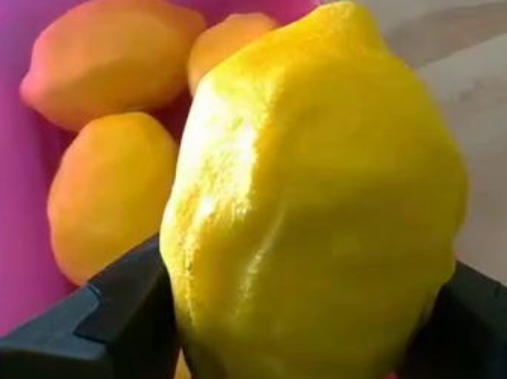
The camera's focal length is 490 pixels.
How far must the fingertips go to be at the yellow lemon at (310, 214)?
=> 47 mm
